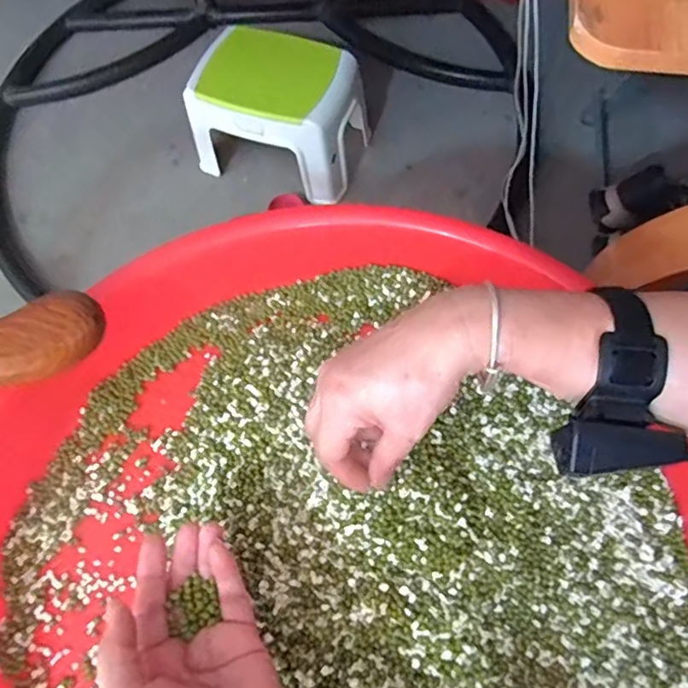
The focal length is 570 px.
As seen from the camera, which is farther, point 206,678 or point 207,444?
point 207,444

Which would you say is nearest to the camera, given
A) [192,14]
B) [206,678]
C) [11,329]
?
[206,678]

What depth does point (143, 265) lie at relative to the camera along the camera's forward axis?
0.451 meters

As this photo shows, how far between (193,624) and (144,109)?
1.164 metres

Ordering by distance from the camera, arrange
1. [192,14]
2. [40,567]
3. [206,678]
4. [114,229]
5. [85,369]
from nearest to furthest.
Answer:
1. [206,678]
2. [40,567]
3. [85,369]
4. [114,229]
5. [192,14]

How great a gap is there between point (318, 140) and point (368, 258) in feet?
1.969

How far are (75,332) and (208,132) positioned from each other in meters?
0.801

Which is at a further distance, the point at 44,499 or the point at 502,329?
the point at 44,499

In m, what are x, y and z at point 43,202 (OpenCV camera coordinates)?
(-0.589, -0.277, 1.109)

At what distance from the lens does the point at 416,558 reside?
0.373m

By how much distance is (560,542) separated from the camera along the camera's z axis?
1.249 feet

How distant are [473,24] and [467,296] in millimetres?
1289

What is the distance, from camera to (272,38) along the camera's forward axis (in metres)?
0.992

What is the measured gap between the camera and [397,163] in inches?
46.88

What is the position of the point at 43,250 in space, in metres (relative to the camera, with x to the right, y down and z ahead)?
(-0.576, -0.179, 1.084)

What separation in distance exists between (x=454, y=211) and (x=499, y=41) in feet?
1.699

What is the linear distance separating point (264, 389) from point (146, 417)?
0.099 metres

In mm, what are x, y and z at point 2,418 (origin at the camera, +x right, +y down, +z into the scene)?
(-255, 56, 423)

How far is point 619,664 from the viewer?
13.71 inches

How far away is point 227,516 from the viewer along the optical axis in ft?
1.295

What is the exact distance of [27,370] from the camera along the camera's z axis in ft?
1.171

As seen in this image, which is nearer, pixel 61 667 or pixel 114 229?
pixel 61 667

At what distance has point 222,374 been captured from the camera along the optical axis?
1.509ft
